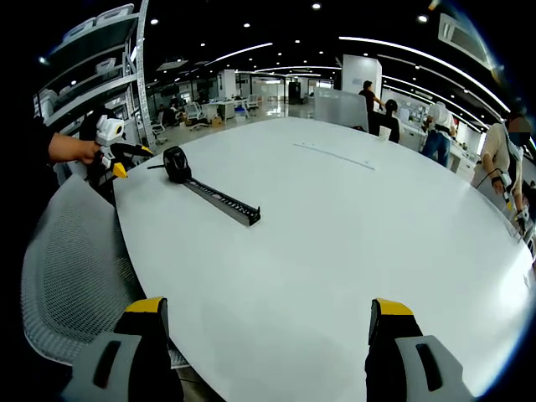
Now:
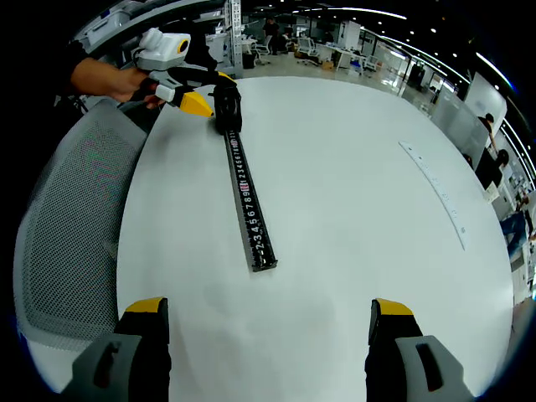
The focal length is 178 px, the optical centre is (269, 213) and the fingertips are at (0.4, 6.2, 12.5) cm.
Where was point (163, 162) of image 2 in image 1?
[142, 209]
